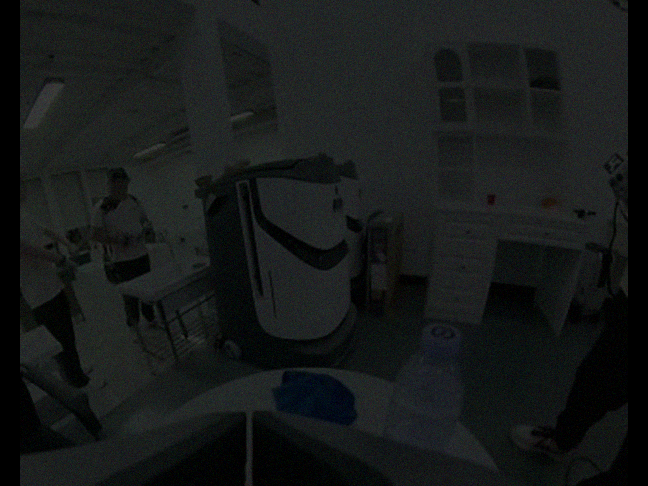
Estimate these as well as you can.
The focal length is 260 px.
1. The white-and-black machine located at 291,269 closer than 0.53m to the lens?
no
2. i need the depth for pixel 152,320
About 2.00m from the camera.
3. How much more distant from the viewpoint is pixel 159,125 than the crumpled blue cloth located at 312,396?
I'd say 3.84m.
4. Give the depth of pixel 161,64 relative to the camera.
It's about 2.04m away.
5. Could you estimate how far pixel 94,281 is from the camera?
Its depth is about 2.50m.
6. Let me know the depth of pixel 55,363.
It's roughly 0.64m from the lens.
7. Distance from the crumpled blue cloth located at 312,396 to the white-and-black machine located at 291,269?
roughly 0.82m
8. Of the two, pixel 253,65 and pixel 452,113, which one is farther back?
That would be pixel 253,65.
